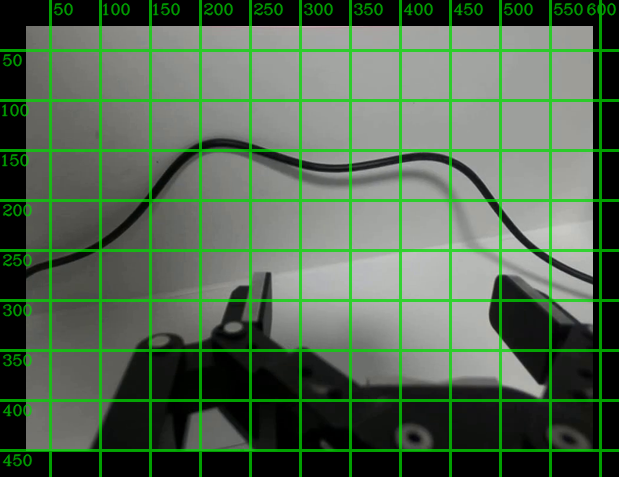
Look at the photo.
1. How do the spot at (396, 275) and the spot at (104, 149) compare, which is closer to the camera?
the spot at (104, 149)
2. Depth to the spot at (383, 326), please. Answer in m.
0.386 m
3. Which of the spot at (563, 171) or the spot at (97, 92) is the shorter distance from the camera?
the spot at (97, 92)
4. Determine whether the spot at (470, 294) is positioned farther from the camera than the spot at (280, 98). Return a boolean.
true
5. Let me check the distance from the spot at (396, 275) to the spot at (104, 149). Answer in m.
0.299 m
